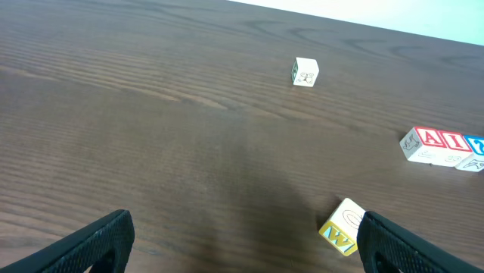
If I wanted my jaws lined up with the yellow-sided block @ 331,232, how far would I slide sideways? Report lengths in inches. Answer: right 2.9
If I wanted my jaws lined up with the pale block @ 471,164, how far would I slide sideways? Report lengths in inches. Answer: right 10.6
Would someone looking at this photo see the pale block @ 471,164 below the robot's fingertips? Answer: no
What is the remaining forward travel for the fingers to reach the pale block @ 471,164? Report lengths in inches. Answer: 6.9
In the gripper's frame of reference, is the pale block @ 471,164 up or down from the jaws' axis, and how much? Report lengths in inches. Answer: down 3.3
